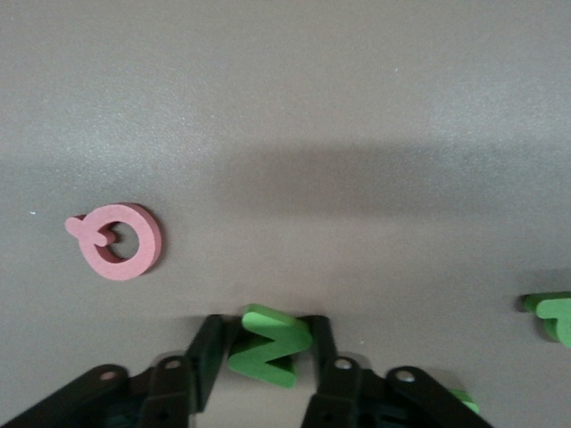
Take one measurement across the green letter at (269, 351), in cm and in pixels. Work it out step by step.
Physical span ≈ 3.1 cm
Endpoints: (260, 379), (283, 313)
Span in pixels = √((283 − 260)² + (379 − 313)²) = 70 px
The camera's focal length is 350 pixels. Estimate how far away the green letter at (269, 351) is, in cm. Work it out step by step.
Distance from the camera = focal length × physical span ÷ span in pixels = 350 × 3.1 ÷ 70 = 15.5 cm
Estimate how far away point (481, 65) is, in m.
0.14
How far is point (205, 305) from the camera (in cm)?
15.4
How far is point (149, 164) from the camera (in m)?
0.14
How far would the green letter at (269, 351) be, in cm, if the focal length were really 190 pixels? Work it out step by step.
Distance from the camera = focal length × physical span ÷ span in pixels = 190 × 3.1 ÷ 70 = 8.4 cm
